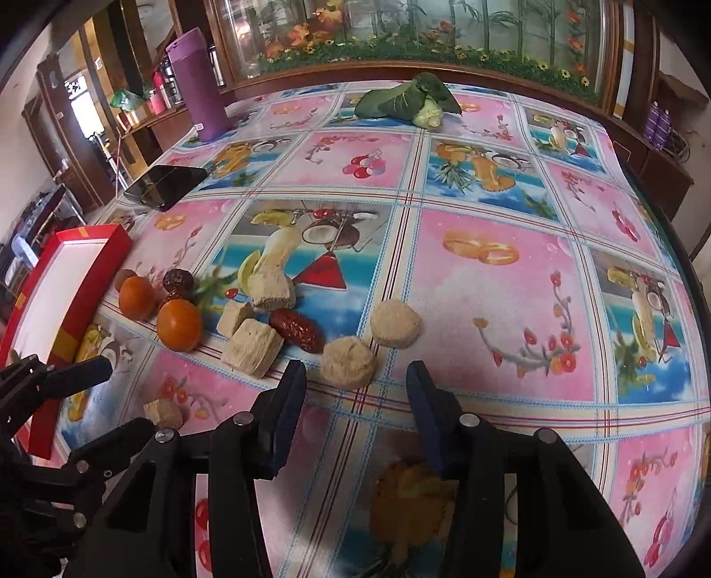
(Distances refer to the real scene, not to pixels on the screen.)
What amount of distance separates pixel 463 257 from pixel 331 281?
8.4cm

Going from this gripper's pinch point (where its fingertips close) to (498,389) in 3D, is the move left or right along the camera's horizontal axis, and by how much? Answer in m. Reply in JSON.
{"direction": "right", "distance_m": 0.069}

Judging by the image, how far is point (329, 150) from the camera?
264mm

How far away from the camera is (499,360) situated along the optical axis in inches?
4.81

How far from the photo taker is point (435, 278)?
6.07 inches

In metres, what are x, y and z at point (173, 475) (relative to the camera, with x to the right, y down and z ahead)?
(-0.049, 0.049, 0.050)

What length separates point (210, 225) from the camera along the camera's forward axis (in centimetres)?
21.2

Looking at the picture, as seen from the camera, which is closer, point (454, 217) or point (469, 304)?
point (469, 304)

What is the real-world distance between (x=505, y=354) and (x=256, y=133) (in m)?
0.414

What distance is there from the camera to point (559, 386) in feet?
0.354

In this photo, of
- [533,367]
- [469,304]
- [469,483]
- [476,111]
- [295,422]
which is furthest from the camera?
[476,111]

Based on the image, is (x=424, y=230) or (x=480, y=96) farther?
(x=480, y=96)

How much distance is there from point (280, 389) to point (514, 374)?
11.1 cm

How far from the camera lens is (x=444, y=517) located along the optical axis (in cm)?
8.4

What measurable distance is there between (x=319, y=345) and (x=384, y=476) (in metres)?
0.070

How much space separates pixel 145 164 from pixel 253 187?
2061 millimetres

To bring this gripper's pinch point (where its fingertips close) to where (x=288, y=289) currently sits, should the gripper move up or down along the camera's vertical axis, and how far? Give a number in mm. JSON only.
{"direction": "up", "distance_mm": 41}

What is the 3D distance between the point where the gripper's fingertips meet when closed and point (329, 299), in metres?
0.045

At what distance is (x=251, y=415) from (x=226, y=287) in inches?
4.49

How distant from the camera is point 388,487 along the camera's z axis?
96 mm

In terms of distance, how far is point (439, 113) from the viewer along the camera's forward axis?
25.3 centimetres

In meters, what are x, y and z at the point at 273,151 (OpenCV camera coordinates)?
(-0.095, -0.172, 0.282)

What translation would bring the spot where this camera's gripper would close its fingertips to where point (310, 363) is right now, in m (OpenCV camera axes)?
(-0.023, -0.003, 0.005)

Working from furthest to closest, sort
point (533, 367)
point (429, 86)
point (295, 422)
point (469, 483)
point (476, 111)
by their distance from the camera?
point (476, 111)
point (429, 86)
point (533, 367)
point (295, 422)
point (469, 483)

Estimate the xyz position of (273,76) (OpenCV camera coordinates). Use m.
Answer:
(-0.363, -1.008, 0.906)

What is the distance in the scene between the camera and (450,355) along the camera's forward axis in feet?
0.419
